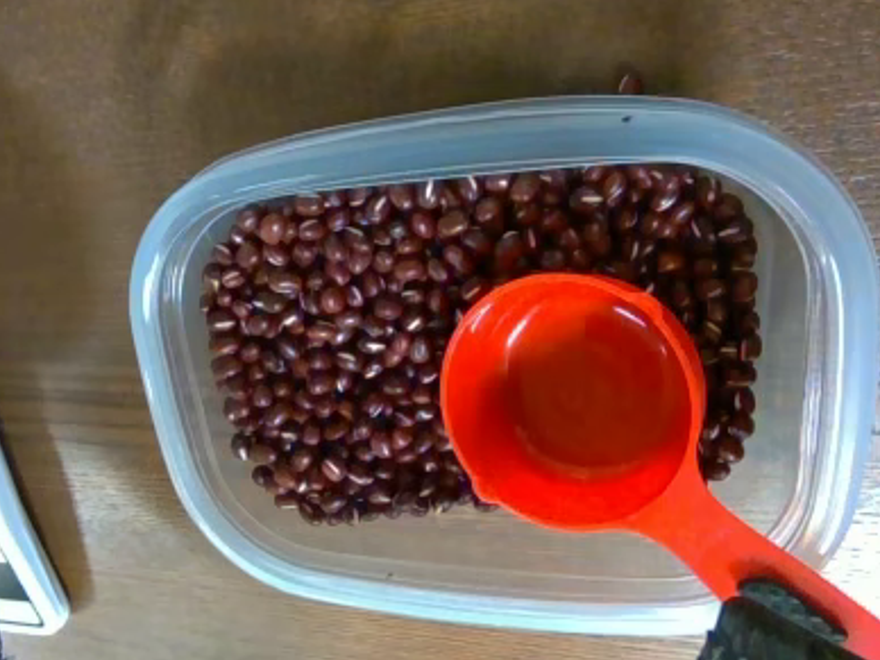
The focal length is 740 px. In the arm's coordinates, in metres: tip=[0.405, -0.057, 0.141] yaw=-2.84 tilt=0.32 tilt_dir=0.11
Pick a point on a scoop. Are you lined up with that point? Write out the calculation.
Scoop: at (572, 384)
Where the gripper would land: (487, 366)
Gap right in the picture ≈ 0.021 m
Gap up in the picture ≈ -0.003 m
Picture right, in the arm's axes = (cos(yaw), sin(yaw)) = (cos(-2.84), sin(-2.84)) = (-0.955, -0.297)
Picture up, in the arm's axes = (-sin(yaw), cos(yaw)) = (0.297, -0.955)
Move = gap right × picture right + gap up × picture up = 0.021 × (-0.955, -0.297) + (-0.003) × (0.297, -0.955) = (-0.021, -0.003) m
New position = tip + move = (0.405, -0.057) + (-0.021, -0.003) = (0.384, -0.060) m
Length of the move = √((-0.021)² + (-0.003)²) = 0.021 m
Lined up (within 0.02 m)? 0.021 ≥ 0.02, so no
